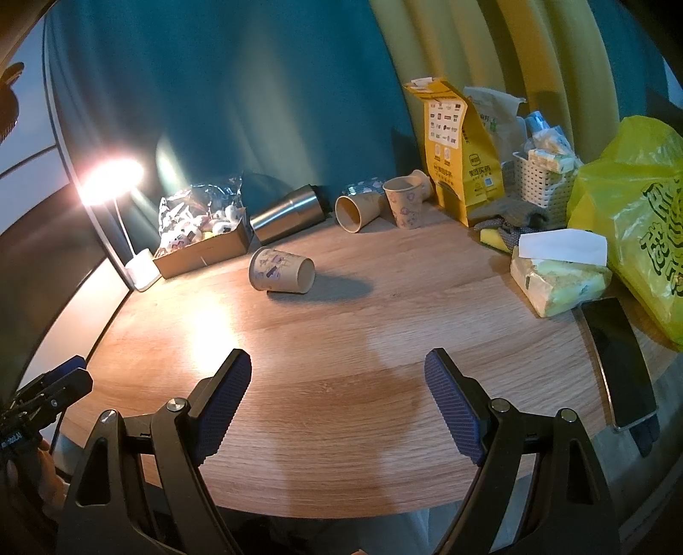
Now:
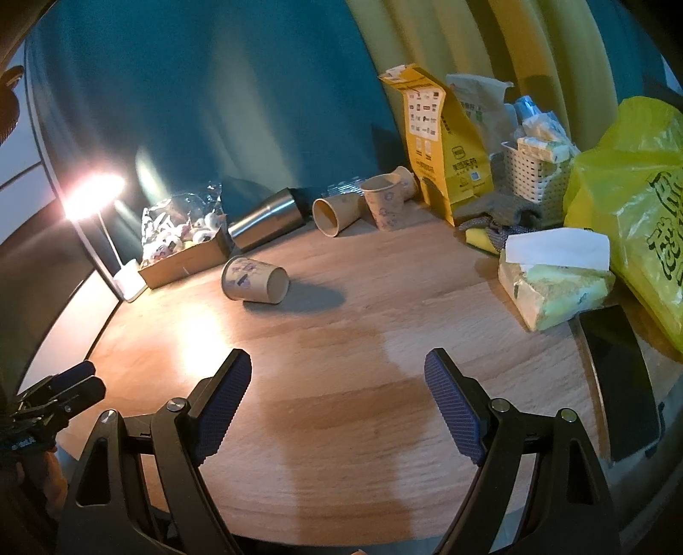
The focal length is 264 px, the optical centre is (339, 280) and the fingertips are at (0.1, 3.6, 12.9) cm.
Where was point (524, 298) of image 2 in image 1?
[535, 288]
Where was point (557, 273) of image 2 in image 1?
[562, 268]
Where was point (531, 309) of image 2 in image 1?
[541, 297]
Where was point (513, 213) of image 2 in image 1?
[524, 215]
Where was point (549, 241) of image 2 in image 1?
[556, 240]
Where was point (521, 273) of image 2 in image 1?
[532, 267]
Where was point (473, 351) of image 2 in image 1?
[492, 333]
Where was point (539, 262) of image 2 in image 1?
[547, 257]
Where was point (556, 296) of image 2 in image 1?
[562, 287]
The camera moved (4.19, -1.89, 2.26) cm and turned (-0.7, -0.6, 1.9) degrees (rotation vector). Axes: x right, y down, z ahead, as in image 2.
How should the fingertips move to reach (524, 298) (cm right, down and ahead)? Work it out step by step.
Match in image 1: (535, 288)
Lens distortion: too large to triangulate
Depth by eye ≈ 21.0 cm
Right of the camera ≈ 18.0 cm
Down from the camera ≈ 1.7 cm
Offset = (right, down, depth) − fingertips = (18.0, 1.7, 21.0) − (0.1, 3.6, 12.9) = (17.9, -1.9, 8.1) cm
Between the fingers? no
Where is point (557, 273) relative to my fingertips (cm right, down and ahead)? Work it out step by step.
Match in image 1: (562, 268)
Lens distortion: too large to triangulate
Depth by eye ≈ 18.8 cm
Right of the camera ≈ 20.9 cm
Down from the camera ≈ -0.6 cm
Offset = (right, down, depth) − fingertips = (20.9, -0.6, 18.8) − (0.1, 3.6, 12.9) = (20.8, -4.2, 5.9) cm
Between the fingers? no
